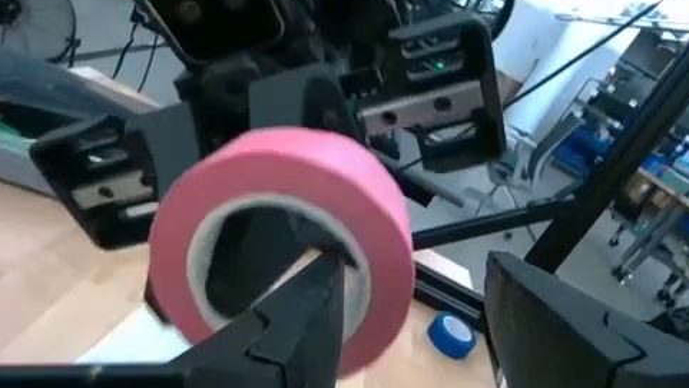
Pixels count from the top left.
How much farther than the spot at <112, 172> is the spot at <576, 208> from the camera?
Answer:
approx. 40.3 centimeters
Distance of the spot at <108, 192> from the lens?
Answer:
approx. 18.8 centimeters
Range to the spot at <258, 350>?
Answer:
approx. 6.3 centimeters
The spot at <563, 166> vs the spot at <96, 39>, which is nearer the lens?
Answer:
the spot at <96, 39>
